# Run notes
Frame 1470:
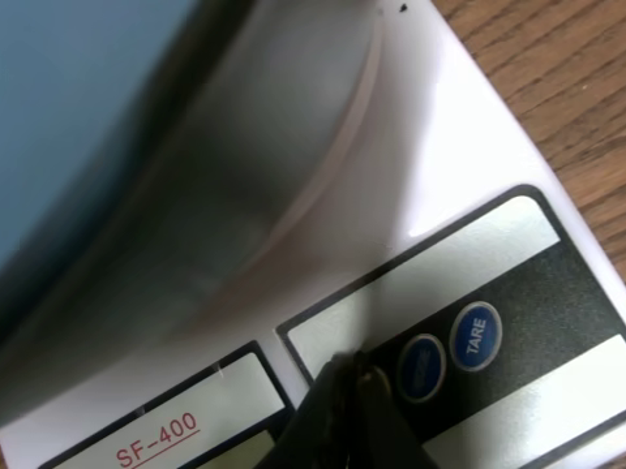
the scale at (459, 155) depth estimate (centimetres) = 9
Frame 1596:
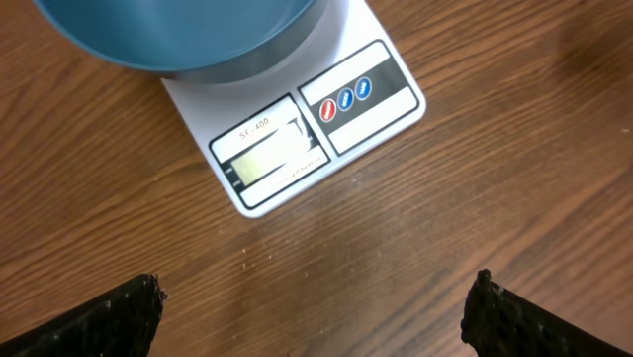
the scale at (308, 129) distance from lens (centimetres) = 22
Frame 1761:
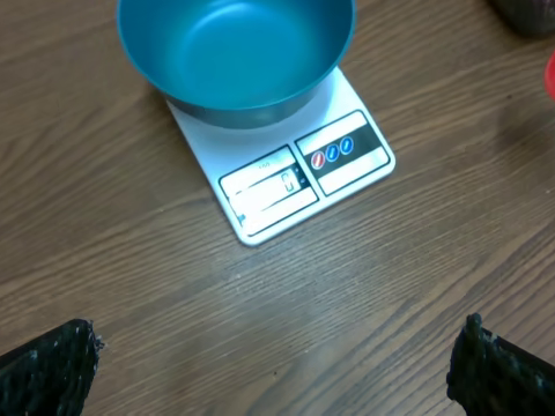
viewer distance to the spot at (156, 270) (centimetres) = 31
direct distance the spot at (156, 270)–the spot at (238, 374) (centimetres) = 11
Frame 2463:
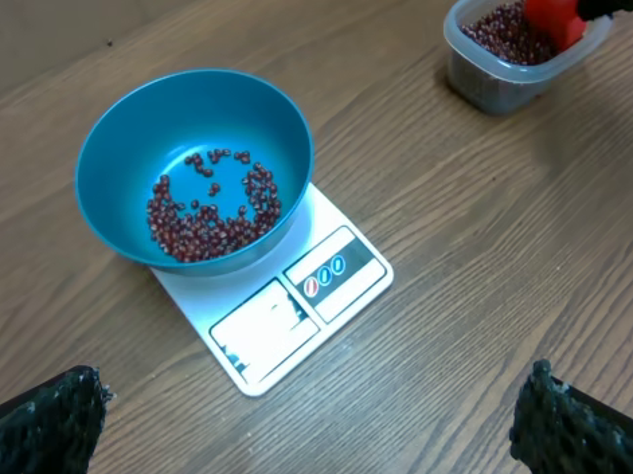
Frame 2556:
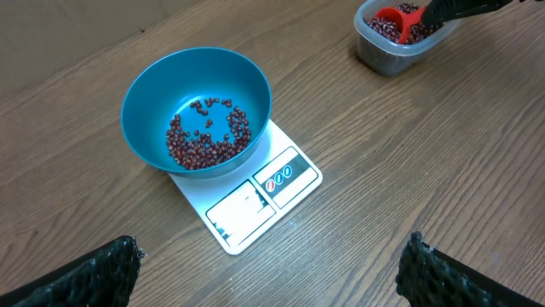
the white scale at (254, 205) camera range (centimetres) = 34
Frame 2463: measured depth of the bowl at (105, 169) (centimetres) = 32
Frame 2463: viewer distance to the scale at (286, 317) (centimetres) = 34
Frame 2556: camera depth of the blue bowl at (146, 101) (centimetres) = 33
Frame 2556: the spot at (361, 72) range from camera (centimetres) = 45
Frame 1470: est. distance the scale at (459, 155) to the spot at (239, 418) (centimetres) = 8
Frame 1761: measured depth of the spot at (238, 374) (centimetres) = 29
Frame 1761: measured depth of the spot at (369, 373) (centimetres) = 29
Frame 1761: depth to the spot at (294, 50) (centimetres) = 33
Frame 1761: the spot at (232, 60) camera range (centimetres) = 32
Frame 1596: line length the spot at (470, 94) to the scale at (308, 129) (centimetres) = 12
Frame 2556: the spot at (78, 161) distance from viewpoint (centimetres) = 39
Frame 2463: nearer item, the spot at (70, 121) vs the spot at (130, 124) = spot at (130, 124)
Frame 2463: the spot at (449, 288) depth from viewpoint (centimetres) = 37
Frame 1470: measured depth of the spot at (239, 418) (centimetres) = 10
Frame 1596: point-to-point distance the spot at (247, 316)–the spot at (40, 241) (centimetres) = 17
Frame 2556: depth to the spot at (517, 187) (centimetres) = 36
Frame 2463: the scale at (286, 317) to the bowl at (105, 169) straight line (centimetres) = 18
